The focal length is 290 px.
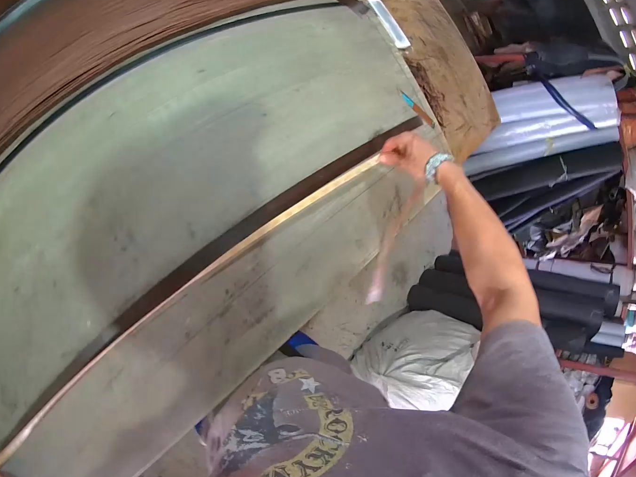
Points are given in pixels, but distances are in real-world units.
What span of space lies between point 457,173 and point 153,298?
0.501 m

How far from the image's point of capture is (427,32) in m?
0.782

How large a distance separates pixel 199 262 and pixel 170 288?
2.42 inches

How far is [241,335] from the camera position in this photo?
451 millimetres

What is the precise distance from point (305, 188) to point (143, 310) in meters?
0.350

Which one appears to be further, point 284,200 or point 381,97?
point 381,97

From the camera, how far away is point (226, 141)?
446 mm

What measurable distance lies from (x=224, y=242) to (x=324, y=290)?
0.204 metres

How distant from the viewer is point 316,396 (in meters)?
0.325

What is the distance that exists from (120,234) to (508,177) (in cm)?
253.6

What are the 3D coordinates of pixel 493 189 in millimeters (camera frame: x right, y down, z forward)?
(1539, -464, 2188)

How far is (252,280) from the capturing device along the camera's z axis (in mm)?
467

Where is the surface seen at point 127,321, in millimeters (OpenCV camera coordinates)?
(-290, 118, 354)

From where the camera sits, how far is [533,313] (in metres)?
0.270

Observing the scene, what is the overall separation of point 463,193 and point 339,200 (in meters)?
0.244

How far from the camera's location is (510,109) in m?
1.595

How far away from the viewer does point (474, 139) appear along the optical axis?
877mm

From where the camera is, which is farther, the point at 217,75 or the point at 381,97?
the point at 381,97

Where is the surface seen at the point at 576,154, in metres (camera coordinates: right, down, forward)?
(1.834, -0.664, 1.379)

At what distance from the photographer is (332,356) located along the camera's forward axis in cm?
55.5
